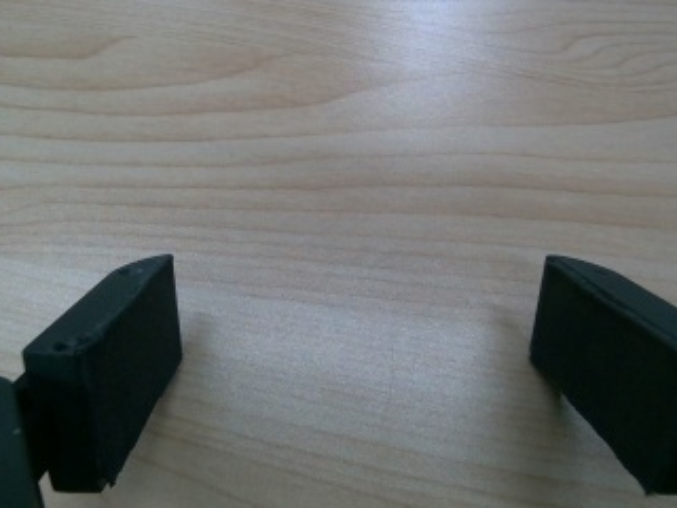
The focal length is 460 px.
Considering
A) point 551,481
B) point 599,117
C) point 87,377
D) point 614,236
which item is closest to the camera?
point 87,377

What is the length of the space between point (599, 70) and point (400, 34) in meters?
0.066

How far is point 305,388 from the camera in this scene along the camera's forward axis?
0.101m

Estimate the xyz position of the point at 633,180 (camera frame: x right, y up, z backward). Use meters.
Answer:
(0.083, 0.020, -0.132)

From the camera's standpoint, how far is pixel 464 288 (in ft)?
0.374

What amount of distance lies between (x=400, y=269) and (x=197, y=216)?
55 millimetres

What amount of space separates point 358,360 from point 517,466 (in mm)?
39

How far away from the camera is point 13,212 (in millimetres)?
119

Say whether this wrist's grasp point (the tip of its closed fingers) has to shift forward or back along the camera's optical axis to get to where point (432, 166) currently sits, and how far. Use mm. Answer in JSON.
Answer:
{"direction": "forward", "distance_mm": 19}

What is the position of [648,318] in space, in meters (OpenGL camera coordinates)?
(0.044, -0.009, -0.067)

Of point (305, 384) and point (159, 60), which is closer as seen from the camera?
point (305, 384)

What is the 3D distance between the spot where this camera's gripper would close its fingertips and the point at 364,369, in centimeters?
2.2

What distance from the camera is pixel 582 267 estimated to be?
0.084 metres

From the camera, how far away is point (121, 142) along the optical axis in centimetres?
13.1

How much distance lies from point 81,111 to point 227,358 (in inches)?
3.64

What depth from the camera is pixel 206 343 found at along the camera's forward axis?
10.5 cm

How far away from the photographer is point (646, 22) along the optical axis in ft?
0.542

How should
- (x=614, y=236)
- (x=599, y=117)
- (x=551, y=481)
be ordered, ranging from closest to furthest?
1. (x=551, y=481)
2. (x=614, y=236)
3. (x=599, y=117)

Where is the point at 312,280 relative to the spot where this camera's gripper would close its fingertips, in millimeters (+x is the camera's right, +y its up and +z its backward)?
(-10, 0, -1)

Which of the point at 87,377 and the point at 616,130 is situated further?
the point at 616,130

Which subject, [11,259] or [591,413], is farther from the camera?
[11,259]

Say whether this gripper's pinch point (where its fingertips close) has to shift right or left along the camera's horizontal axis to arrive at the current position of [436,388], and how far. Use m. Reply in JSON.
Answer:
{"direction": "right", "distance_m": 0.018}

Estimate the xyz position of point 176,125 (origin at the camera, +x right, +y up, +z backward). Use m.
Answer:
(-0.049, 0.038, -0.135)

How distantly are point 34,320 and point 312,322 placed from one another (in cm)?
6.6

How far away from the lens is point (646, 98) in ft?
0.484

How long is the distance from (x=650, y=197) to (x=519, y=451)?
0.081m

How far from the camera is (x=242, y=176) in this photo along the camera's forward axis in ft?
0.418
